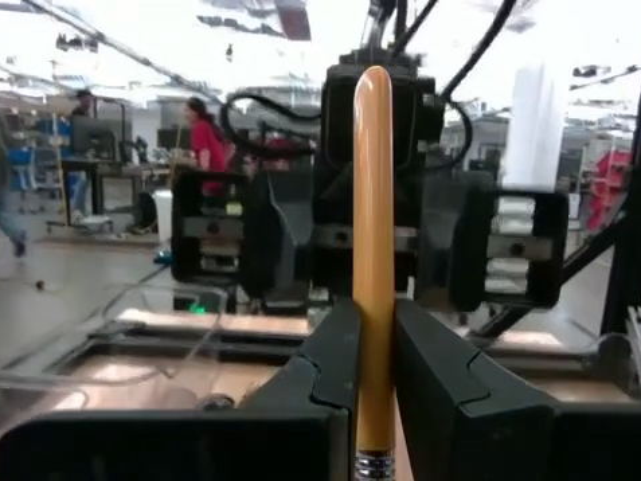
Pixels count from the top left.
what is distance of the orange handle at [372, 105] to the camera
0.111 m
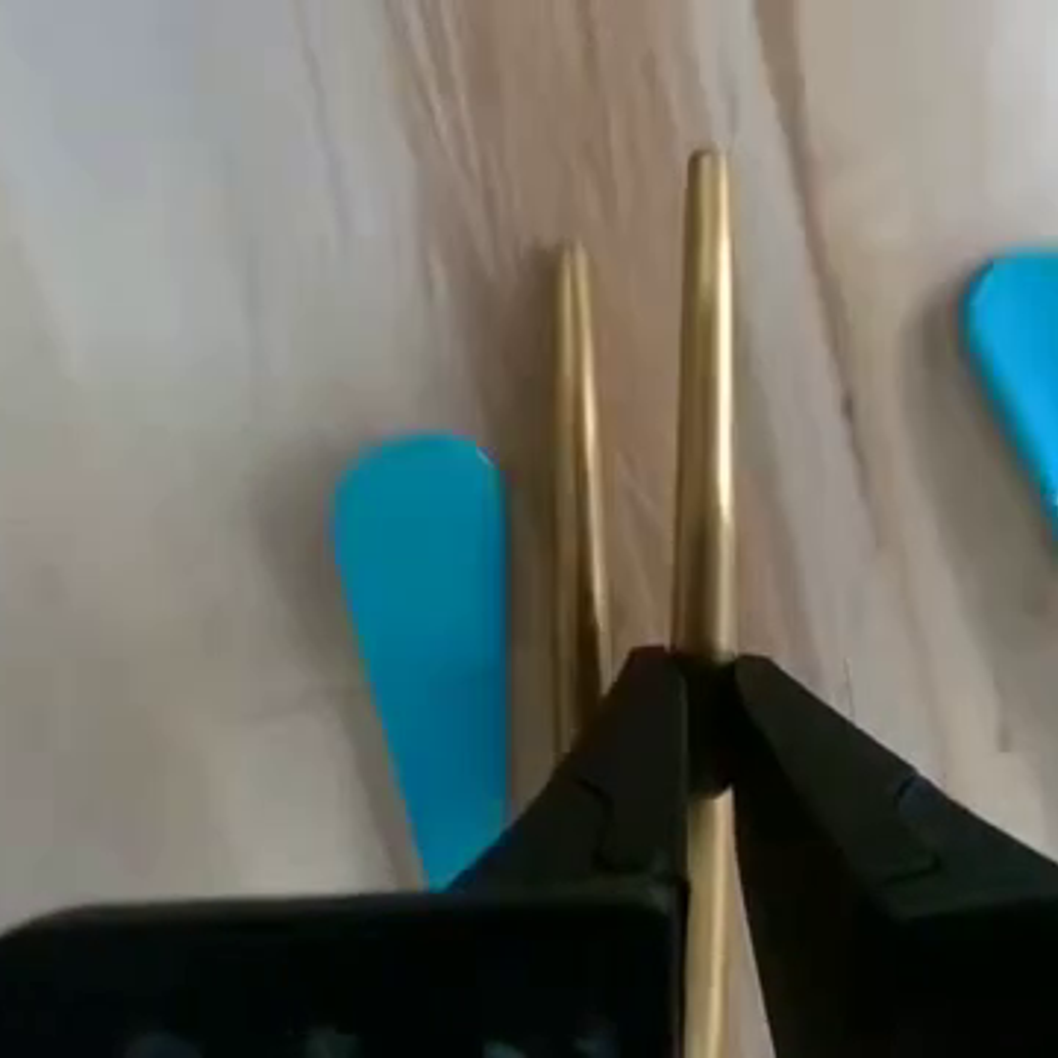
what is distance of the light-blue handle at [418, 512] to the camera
0.114 m
